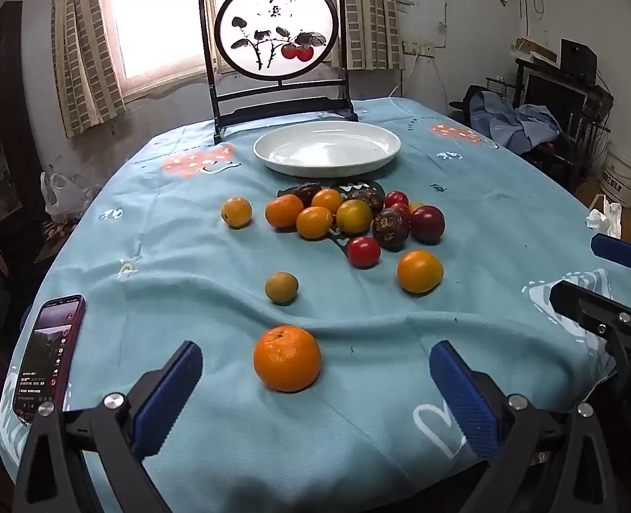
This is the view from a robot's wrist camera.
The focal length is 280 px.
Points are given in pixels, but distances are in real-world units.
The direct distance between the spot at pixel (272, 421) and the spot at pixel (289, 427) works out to 0.5 inches.
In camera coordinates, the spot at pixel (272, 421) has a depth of 6.0 inches.
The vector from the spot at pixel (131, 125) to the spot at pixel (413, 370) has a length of 58.5 inches.
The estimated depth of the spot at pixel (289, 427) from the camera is 5.9 inches.
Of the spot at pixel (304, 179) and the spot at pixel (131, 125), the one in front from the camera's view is the spot at pixel (304, 179).
